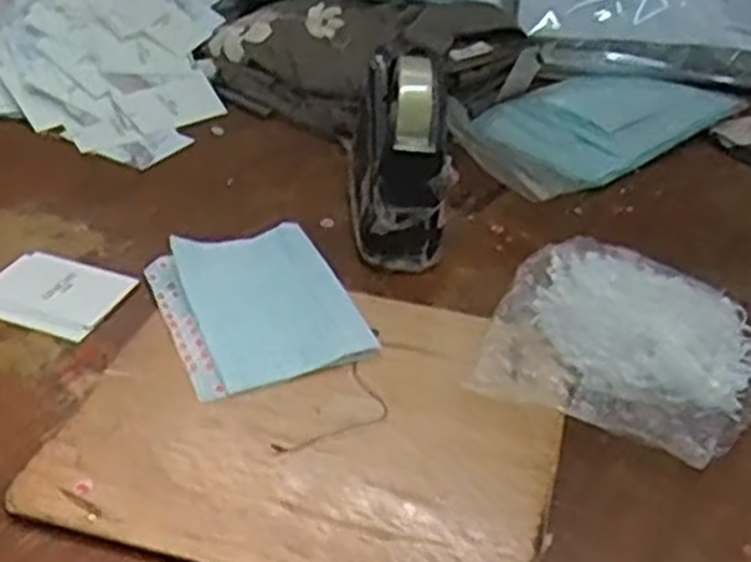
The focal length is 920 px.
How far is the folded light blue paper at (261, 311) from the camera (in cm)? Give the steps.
Endpoints: (167, 326), (338, 278)
True size ~ 12.4 cm
Size in pixels = sqrt((338 - 167)**2 + (326 - 278)**2) = 178 px
Distance = focal length * true size / size in pixels = 920 * 12.4 / 178 = 64.1 cm
